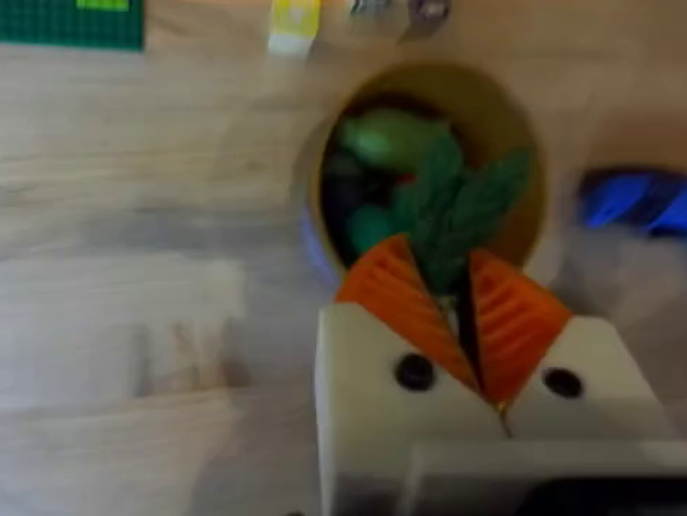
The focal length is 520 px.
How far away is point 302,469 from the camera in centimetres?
35.9

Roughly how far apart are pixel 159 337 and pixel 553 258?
0.31 meters

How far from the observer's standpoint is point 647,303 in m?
0.45

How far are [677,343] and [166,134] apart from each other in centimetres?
44.2

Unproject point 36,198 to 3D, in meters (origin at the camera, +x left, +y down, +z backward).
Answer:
(0.205, -0.040, -0.334)

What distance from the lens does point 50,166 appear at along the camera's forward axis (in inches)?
13.34

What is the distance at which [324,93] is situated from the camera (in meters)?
0.40

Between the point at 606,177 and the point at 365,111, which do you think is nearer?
the point at 365,111

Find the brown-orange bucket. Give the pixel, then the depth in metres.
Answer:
(520,136), 0.319 metres

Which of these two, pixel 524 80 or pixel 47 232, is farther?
pixel 524 80

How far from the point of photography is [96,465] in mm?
322

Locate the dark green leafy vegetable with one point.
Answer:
(463,202)

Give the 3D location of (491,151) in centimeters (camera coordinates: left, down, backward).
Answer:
(-9.3, -6.7, -34.0)

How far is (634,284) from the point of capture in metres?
0.45

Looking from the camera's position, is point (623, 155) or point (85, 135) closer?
point (85, 135)

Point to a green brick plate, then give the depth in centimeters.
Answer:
(6,22), 33.8 centimeters

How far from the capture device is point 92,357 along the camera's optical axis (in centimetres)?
33.0

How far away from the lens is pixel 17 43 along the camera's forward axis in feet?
1.12

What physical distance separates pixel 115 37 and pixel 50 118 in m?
0.07

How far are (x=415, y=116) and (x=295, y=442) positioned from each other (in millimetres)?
232
